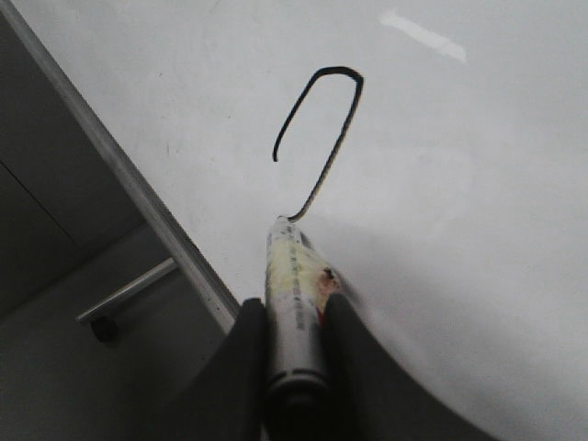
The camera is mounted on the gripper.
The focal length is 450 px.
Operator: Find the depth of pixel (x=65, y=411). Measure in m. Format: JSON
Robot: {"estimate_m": 1.104}
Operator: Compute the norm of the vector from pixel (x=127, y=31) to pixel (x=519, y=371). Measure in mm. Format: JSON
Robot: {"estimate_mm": 297}
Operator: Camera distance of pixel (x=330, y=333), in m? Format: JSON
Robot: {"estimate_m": 0.097}
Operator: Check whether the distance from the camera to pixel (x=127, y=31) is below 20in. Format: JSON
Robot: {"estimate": true}
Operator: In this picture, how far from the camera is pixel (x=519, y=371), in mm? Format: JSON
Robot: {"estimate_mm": 146}
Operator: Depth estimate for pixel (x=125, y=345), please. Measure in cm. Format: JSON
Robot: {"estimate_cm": 117.4}
